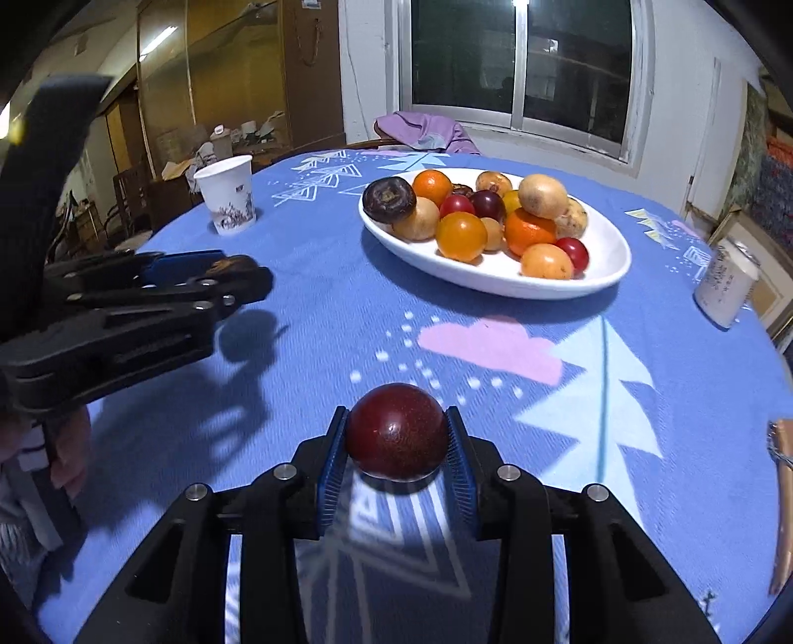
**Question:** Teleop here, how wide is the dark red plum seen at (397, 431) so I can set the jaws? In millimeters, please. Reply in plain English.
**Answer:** About 37 millimetres.

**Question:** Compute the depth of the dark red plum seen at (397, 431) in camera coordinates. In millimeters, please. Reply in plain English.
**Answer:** Looks like 100 millimetres.

